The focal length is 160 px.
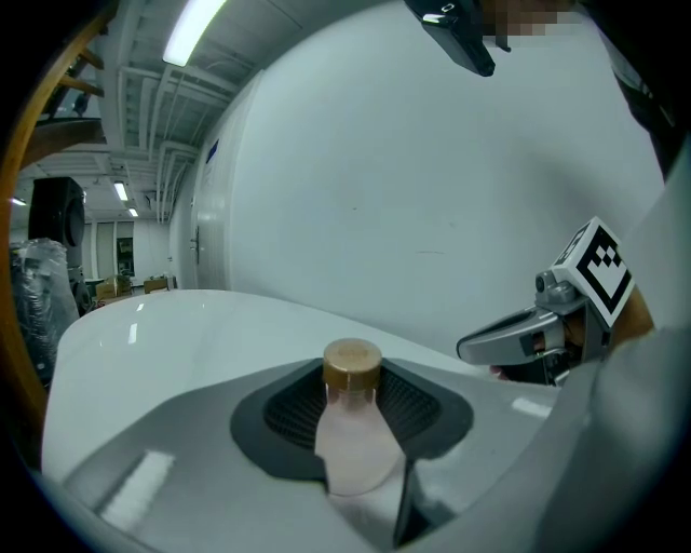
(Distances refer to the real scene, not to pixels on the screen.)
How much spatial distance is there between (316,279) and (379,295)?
16.7 centimetres

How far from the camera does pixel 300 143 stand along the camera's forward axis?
1.275 feet

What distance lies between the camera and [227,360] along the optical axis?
0.650ft

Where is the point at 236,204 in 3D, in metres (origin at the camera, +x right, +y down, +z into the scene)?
(-0.488, -0.329, 0.602)

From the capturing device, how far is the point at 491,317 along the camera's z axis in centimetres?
22.3

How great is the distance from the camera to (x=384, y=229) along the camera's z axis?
1.003 feet

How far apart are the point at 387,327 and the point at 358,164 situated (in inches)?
14.03

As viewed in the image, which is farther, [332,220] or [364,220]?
[332,220]

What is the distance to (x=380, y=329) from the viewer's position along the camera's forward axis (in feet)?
1.095

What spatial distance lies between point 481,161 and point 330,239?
1.114ft

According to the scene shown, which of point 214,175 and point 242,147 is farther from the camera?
point 214,175

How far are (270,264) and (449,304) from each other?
0.505m

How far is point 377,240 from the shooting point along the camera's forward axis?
1.038 feet

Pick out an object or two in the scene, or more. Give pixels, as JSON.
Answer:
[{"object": "tan cap", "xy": [351, 364]}]

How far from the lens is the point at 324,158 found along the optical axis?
35.5 centimetres

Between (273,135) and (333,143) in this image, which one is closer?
(333,143)

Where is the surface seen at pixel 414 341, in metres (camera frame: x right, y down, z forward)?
(0.131, 0.124, 0.299)

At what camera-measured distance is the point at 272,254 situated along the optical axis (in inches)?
19.32
